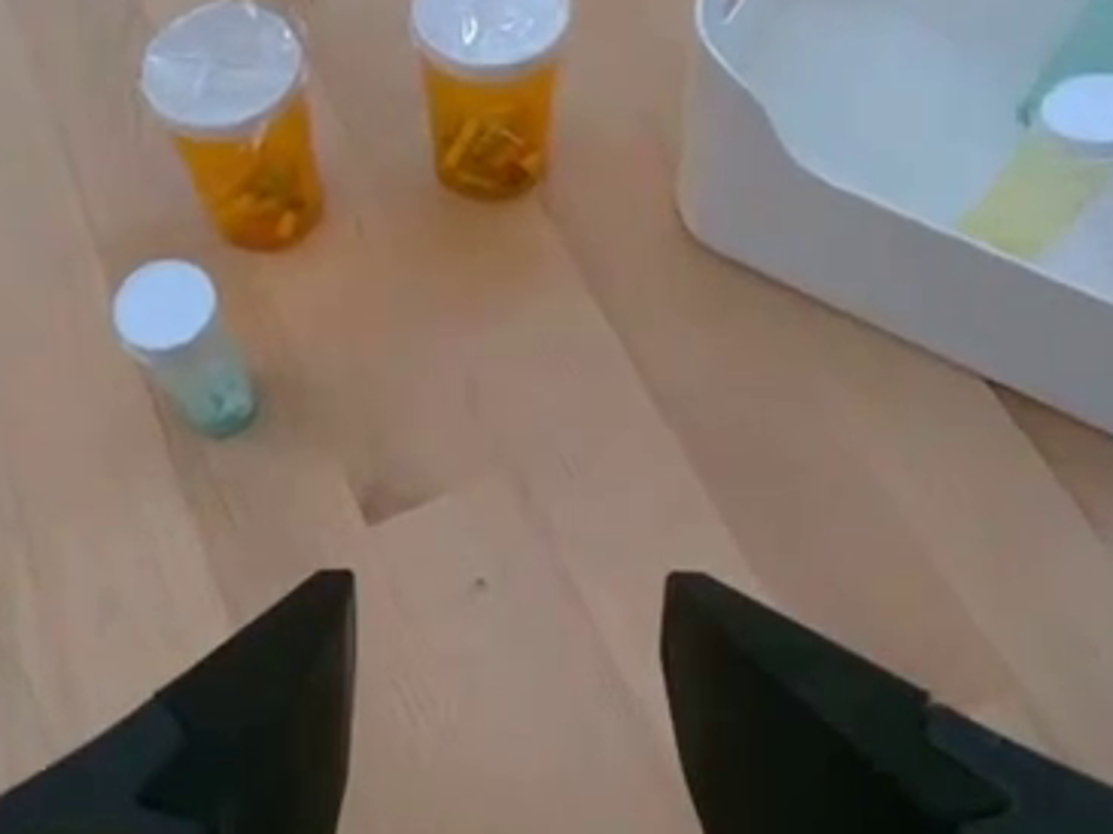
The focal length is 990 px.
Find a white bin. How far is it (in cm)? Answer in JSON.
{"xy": [892, 1], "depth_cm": 34.9}
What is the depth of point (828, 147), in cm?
33.2
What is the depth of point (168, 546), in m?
0.291
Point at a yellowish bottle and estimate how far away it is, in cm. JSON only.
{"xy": [1099, 111], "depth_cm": 25.1}
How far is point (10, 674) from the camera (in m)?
0.279
